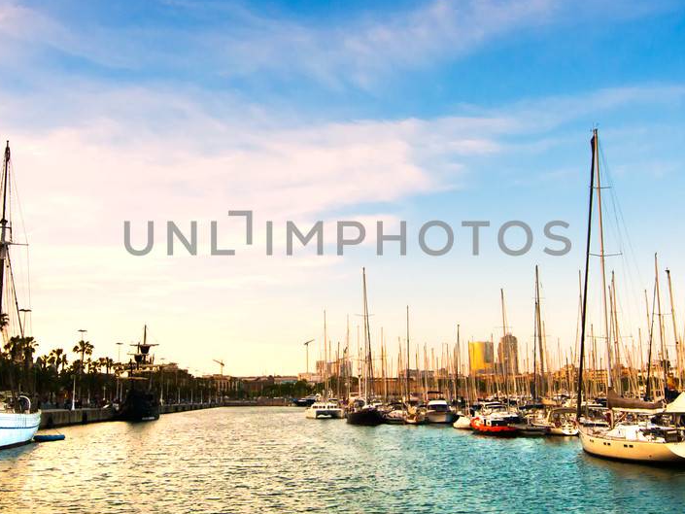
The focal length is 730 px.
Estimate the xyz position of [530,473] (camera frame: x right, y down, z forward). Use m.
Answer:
(11.92, 13.72, 46.87)

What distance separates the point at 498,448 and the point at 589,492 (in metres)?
29.5

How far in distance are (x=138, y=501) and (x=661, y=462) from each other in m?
31.7

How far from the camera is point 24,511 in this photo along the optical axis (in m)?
33.0

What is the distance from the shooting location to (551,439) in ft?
246

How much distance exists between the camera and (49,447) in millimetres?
72942

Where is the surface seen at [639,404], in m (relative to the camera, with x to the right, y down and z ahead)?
(24.56, 12.23, 61.03)

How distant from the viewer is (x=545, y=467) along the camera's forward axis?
49857 mm

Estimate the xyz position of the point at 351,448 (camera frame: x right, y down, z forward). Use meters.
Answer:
(0.83, 18.13, 70.05)

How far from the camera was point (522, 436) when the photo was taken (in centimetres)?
8000

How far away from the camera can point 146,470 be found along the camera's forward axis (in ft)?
168

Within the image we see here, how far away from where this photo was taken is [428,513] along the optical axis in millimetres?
32903

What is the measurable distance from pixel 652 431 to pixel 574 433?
2743 cm

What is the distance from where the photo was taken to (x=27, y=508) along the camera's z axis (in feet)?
111

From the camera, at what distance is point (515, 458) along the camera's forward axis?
57.2m
